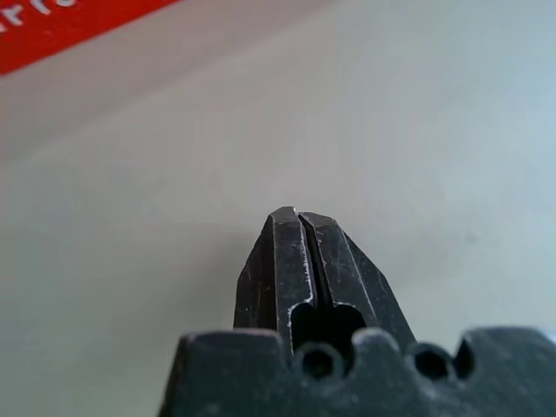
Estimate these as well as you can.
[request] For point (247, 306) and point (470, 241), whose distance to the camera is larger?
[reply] point (470, 241)
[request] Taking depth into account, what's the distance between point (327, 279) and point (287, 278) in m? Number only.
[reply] 0.008
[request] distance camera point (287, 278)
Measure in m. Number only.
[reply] 0.065
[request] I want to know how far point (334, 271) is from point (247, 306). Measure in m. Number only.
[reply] 0.018
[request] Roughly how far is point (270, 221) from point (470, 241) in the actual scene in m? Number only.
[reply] 0.080
